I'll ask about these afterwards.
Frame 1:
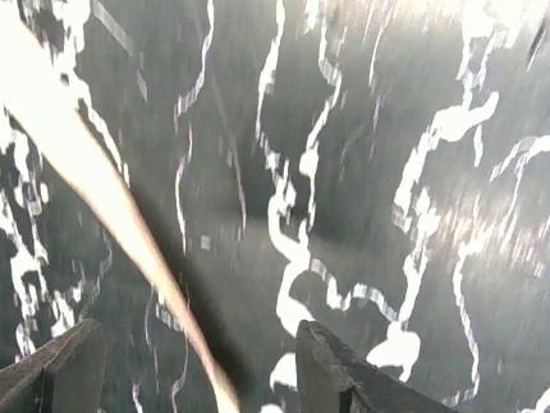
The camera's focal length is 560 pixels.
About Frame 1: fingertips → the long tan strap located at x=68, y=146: 5.4 in
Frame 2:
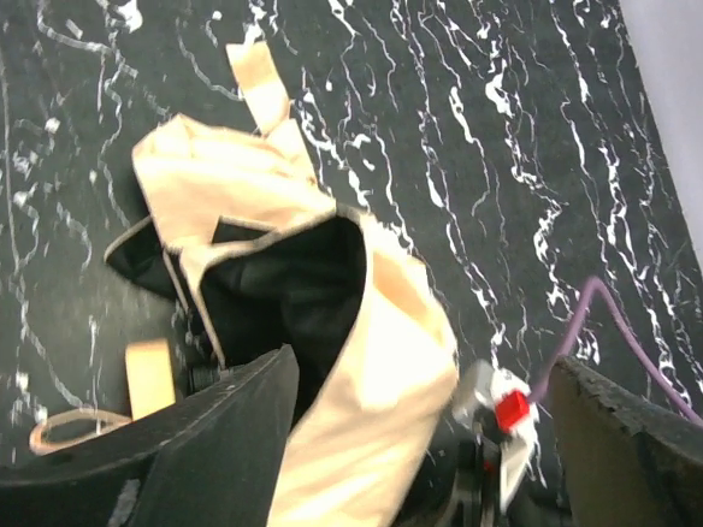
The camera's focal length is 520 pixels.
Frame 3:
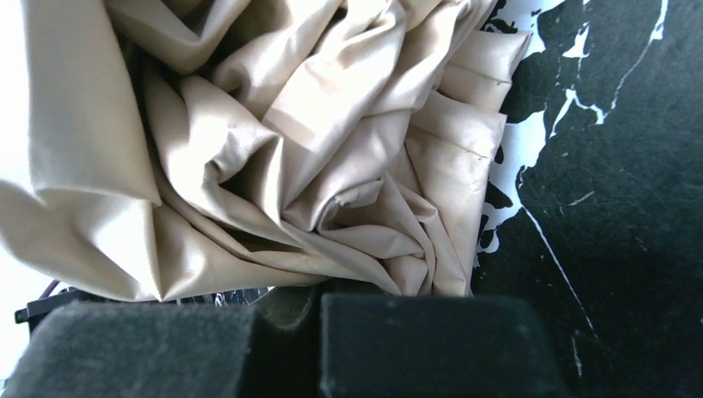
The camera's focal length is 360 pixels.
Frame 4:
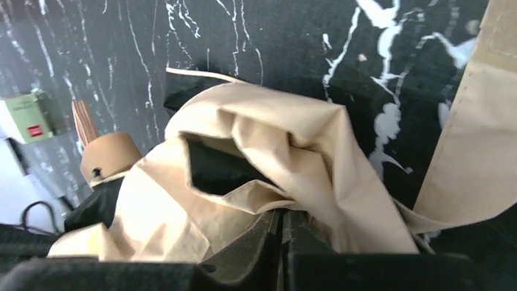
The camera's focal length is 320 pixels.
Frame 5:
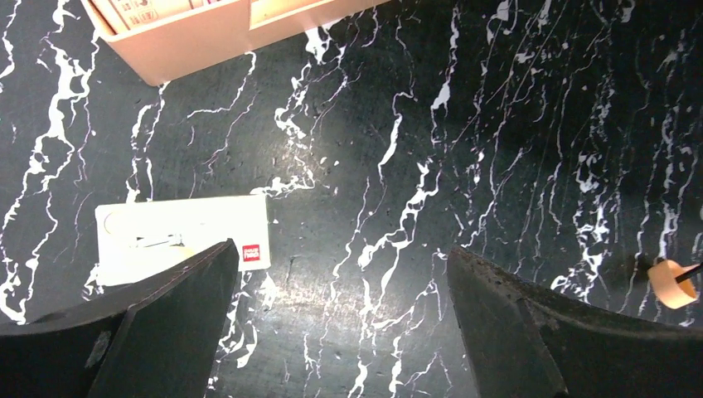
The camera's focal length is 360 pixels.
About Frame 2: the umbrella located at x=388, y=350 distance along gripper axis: 1.6 in
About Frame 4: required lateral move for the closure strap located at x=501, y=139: Right
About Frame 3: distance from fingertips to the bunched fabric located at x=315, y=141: 3.3 in
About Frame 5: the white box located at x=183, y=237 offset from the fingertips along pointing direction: 2.3 in
